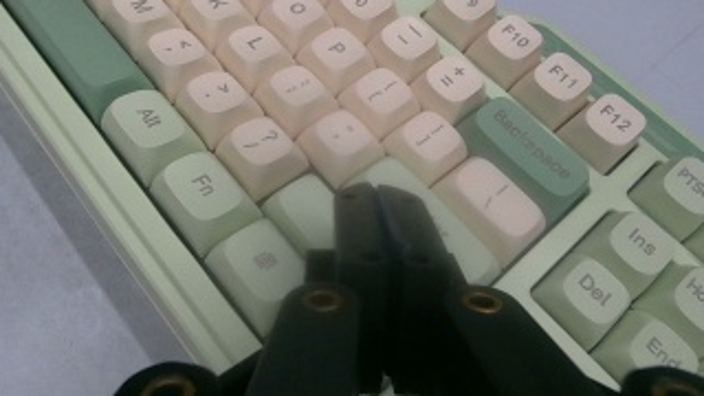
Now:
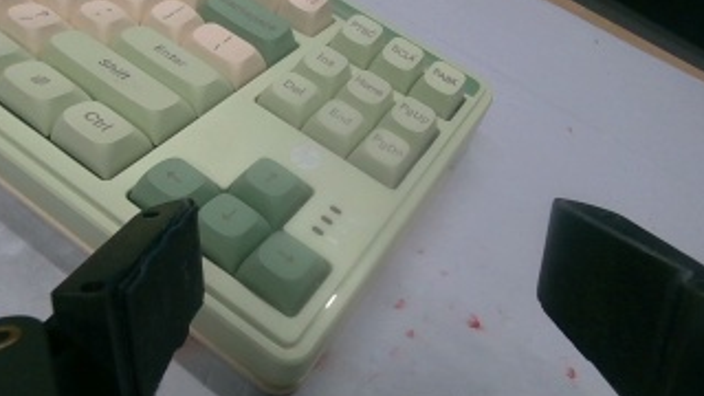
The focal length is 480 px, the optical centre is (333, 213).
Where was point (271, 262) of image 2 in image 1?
out of view
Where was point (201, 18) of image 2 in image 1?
[465, 147]
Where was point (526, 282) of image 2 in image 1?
out of view
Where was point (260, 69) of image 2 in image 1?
[537, 236]
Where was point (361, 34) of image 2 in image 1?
[693, 191]
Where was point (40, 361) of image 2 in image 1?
on the gripper
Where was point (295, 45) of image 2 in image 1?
[585, 192]
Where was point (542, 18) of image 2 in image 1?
out of view
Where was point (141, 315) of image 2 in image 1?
on the gripper
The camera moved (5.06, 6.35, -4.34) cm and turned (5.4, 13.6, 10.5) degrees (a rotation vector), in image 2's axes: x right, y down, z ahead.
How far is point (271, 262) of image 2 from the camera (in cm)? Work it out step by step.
In image 1: out of view, so can't triangulate
Depth by eye: about 12.3 cm
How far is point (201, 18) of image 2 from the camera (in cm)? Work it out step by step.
In image 1: (465, 147)
Lens distortion: small
Corrected for the turn = (465, 147) rotated by (-5.4, -13.6, -10.5) degrees = (338, 182)
Disparity in y = 182 - 18 = 164 px
Pixels from centre = 182 - 213 = -31 px
Depth = (focal length * move down - pixels from centre * move ahead) / disparity = (480 * 6.35 - (-31) * (-4.34)) / 164 = (3048 - 134.54) / 164 = 2913.46 / 164 = 17.8 cm
